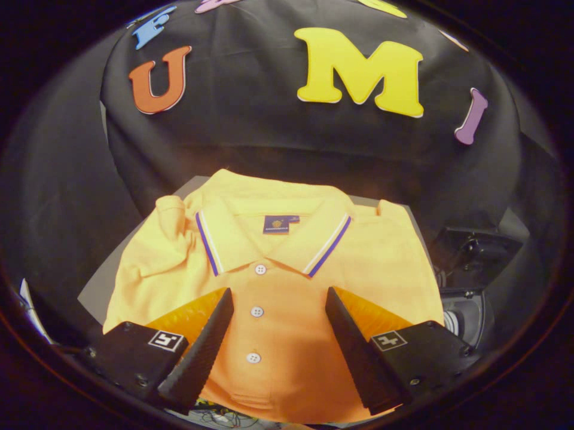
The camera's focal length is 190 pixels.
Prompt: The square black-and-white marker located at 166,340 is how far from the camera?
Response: 55 mm

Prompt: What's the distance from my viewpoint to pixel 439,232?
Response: 640 mm

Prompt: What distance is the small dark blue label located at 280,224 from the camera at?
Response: 206 mm

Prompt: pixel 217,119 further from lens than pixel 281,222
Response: Yes

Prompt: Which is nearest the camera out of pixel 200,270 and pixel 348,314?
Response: Pixel 348,314

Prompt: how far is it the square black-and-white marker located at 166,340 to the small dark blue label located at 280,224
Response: 168 mm

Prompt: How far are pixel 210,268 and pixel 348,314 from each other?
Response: 128 mm

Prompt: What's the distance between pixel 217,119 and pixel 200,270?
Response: 539 mm

